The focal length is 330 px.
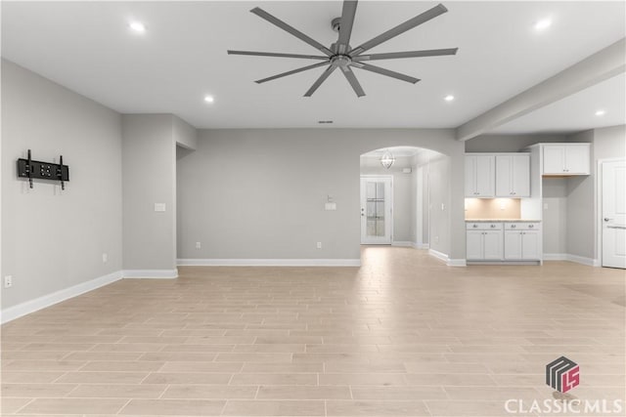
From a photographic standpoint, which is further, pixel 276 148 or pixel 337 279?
pixel 276 148

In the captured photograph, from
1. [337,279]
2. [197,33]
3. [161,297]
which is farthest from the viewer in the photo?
[337,279]

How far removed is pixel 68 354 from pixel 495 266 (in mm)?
6977

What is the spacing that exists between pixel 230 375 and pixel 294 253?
4319 mm

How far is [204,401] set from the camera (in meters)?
2.05

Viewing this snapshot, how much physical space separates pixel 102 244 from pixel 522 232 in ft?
25.5

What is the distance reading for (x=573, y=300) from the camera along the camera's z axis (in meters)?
4.20

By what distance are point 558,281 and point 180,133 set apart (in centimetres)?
686

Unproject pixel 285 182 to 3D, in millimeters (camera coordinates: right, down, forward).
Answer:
(-571, -541, 6672)

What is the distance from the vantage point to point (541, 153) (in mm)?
6688

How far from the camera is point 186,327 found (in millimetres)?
3287

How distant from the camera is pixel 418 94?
456 cm

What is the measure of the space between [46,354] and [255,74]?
134 inches

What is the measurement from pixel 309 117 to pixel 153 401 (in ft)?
15.8

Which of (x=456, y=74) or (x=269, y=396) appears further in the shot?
(x=456, y=74)

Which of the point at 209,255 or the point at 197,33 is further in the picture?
the point at 209,255

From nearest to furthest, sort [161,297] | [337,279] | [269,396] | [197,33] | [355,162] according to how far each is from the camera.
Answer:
1. [269,396]
2. [197,33]
3. [161,297]
4. [337,279]
5. [355,162]

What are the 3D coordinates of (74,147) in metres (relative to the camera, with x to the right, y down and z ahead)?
(-3.27, -0.83, 4.48)

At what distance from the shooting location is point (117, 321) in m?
3.46

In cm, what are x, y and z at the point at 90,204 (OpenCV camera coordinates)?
(-328, -6, 480)

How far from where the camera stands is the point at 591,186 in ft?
22.0

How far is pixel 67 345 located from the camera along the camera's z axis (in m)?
2.86

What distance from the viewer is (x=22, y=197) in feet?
12.0
